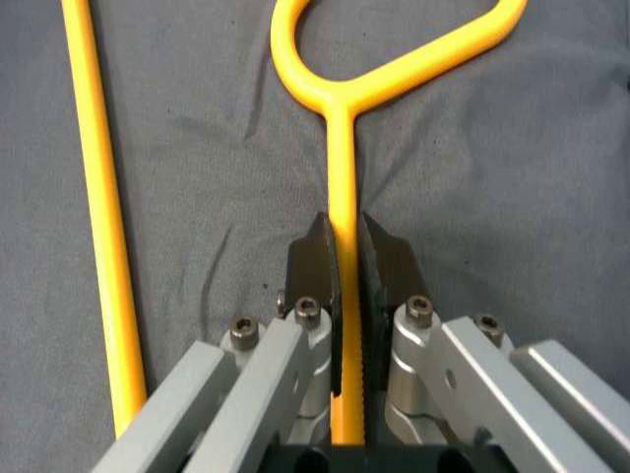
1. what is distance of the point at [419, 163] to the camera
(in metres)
0.148 metres or so.
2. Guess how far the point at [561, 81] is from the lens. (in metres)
That's 0.153 metres.
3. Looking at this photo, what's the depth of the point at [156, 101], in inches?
Roughly 6.1 inches.
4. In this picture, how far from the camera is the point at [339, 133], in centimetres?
14.2 centimetres or so.
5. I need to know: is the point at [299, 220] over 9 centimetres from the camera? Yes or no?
Yes
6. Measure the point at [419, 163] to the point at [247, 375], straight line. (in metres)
Straight line: 0.113 metres.
